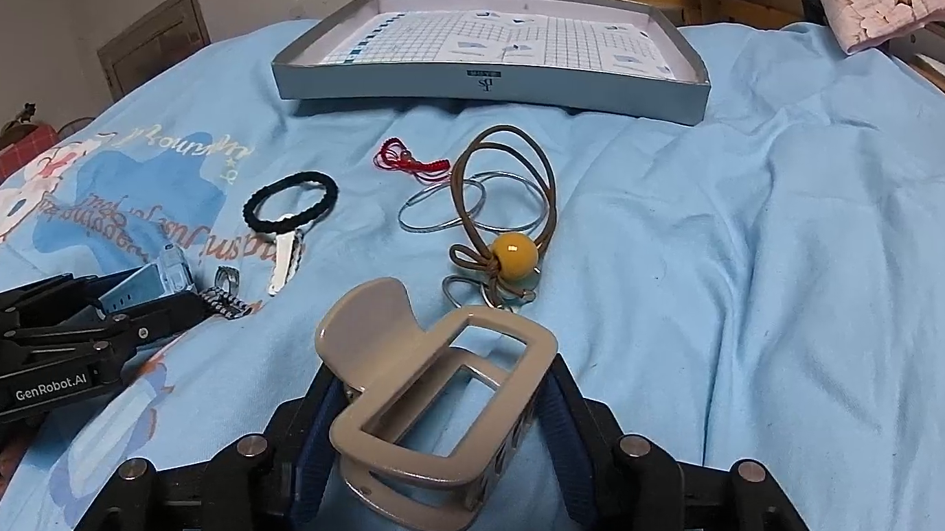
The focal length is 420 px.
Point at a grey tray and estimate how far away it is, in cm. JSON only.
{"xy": [677, 99], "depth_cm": 24.3}
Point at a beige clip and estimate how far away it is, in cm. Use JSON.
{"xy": [372, 340], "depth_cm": 10.2}
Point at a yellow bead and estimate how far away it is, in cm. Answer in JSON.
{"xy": [517, 254], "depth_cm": 15.0}
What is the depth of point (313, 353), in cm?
12.4
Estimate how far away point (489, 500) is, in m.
0.09
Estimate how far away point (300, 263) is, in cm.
19.6
